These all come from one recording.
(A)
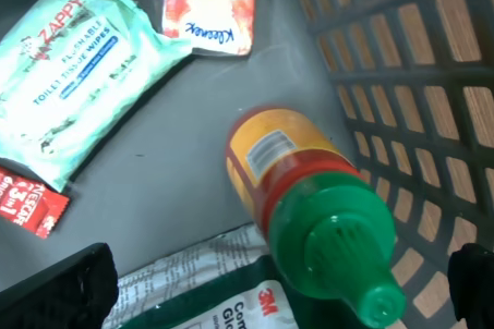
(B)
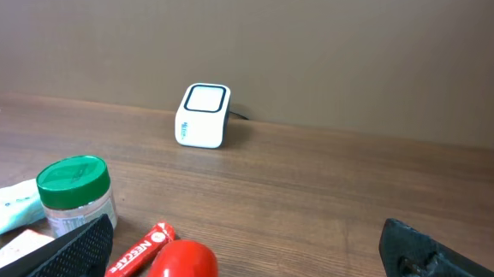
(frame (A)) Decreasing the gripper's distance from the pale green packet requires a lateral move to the left.
